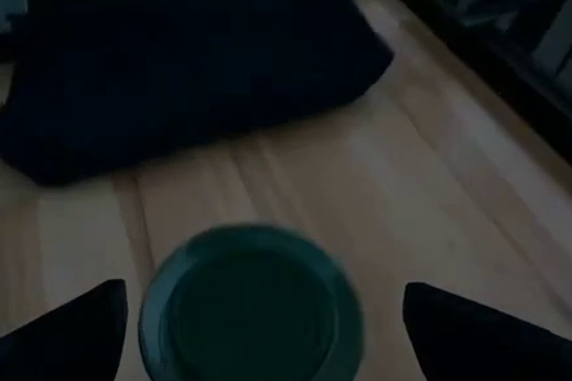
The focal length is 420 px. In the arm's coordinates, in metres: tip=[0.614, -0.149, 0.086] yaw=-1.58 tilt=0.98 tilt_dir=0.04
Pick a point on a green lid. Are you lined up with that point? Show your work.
Green lid: pixel (249, 319)
Going straight down, the gripper lands at: (273, 296)
Gap right in the image ~ -0.006 m
Gap up in the image ~ -0.015 m
Image right, in the arm's axes = (cos(yaw), sin(yaw)) = (cos(-1.58), sin(-1.58)) = (-0.009, -1.000)
Image up, in the arm's axes = (-sin(yaw), cos(yaw)) = (1.000, -0.009)
Move = gap right * image right + gap up * image up = -0.006 * (-0.009, -1.000) + (-0.015) * (1.000, -0.009) = (-0.015, 0.006) m
Goal = tip + move = (0.614, -0.149) + (-0.015, 0.006) = (0.599, -0.143) m
Length of the move = sqrt((-0.015)**2 + 0.006**2) = 0.016 m
Lined up (within 0.02 m)? 0.016 < 0.02, so yes
